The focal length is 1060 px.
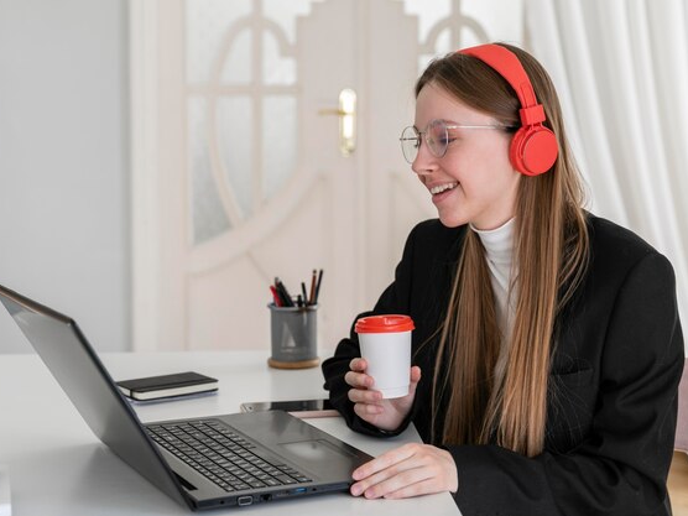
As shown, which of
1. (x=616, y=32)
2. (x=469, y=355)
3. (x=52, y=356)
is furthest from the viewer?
(x=616, y=32)

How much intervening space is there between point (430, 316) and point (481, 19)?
2.50m

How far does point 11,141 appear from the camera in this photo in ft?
13.0

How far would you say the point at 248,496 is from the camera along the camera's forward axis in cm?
118

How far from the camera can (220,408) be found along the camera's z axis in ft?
5.40

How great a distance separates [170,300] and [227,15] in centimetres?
110

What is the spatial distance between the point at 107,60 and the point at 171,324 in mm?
1030

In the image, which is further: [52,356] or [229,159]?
[229,159]

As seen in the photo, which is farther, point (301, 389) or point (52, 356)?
point (301, 389)

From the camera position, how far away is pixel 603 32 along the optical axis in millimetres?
3761

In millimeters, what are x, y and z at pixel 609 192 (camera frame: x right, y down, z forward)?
(942, -233, 3759)

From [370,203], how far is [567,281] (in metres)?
2.53

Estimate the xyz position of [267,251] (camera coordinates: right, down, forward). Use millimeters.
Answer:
(-294, -24, 4099)

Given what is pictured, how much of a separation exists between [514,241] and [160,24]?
8.66ft

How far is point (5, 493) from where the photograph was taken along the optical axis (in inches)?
46.9

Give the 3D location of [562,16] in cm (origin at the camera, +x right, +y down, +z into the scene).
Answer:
(79, -88, 385)

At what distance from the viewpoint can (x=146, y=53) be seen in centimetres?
396

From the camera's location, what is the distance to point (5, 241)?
4.00 m

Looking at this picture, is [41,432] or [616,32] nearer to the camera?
[41,432]

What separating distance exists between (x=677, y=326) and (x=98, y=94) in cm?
291

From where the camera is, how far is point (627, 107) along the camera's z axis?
371cm

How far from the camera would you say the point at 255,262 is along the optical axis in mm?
4099

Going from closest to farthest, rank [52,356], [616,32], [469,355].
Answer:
[52,356]
[469,355]
[616,32]
